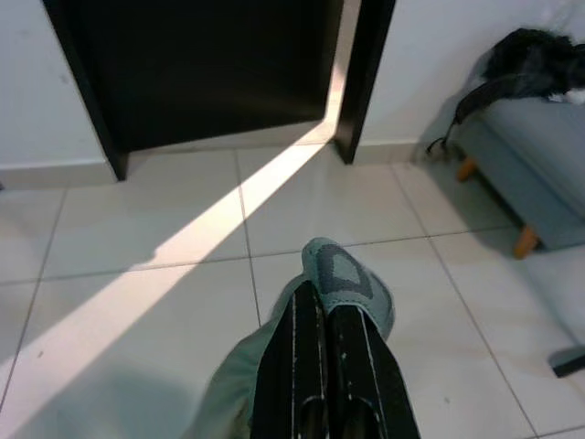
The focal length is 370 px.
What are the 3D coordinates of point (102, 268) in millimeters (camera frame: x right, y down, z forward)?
(-517, 135, 1002)

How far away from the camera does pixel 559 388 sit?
0.879 meters

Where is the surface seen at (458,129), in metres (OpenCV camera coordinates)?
(0.526, -0.286, 1.207)

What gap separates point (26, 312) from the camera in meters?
0.907

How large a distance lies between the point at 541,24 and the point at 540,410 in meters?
1.016

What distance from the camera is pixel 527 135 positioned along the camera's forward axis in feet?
3.109

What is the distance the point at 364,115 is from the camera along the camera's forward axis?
122.6 centimetres

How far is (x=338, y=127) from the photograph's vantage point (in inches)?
54.84

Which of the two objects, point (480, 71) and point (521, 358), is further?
point (480, 71)

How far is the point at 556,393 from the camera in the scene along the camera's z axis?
0.871m

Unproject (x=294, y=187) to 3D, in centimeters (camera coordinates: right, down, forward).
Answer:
(-0.2, -10.5, 127.0)

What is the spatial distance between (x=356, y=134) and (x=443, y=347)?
72.2 cm

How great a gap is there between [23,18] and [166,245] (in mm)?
618

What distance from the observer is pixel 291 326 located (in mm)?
78

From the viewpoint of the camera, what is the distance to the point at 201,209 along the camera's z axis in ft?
3.836

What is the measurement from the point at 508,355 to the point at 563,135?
1.835ft

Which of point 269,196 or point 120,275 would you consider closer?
point 120,275

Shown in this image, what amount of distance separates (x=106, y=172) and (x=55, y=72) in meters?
0.337

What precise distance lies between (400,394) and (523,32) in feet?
4.088

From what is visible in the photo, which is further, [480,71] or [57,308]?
[480,71]

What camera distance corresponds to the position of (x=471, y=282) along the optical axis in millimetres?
1055
